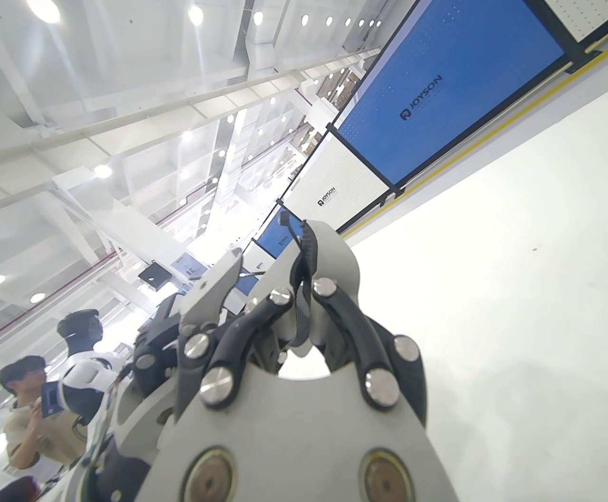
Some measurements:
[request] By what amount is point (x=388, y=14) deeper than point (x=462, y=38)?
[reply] Around 7.21 meters
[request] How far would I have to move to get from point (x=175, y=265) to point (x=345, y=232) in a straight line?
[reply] Around 4.60 meters
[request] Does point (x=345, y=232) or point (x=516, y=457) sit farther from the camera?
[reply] Point (x=345, y=232)
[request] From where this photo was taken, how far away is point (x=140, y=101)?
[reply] Around 5.56 meters
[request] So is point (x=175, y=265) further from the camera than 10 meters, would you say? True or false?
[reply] False
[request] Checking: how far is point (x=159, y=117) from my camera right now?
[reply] Around 5.75 meters
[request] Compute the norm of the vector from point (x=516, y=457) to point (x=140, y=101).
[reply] Around 8.03 meters
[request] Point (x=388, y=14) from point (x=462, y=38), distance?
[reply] Around 10.87 meters
